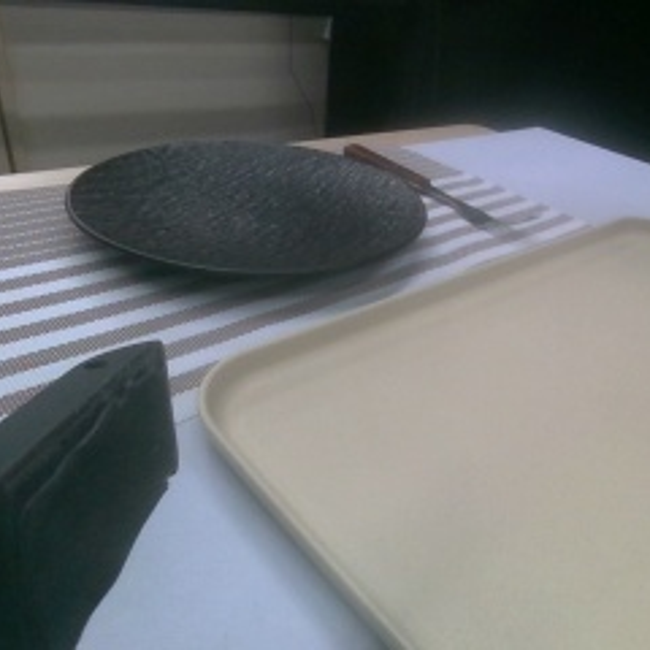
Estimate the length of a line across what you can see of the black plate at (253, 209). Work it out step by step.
Actual span ≈ 20.4 cm
Opposite edges: (69, 207), (423, 207)
Span in pixels = 423 - 69 = 354 px
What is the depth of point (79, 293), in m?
0.28
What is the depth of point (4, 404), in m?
0.21
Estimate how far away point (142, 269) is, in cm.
31.0
